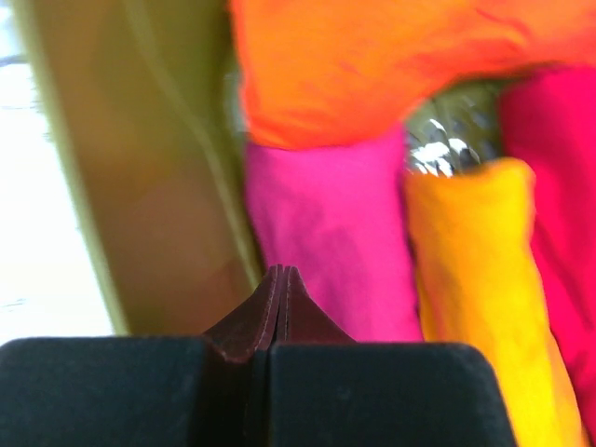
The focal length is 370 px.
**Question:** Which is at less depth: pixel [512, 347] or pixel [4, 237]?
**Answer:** pixel [512, 347]

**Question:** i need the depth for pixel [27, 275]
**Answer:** 274 mm

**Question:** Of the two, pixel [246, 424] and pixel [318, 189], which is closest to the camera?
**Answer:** pixel [246, 424]

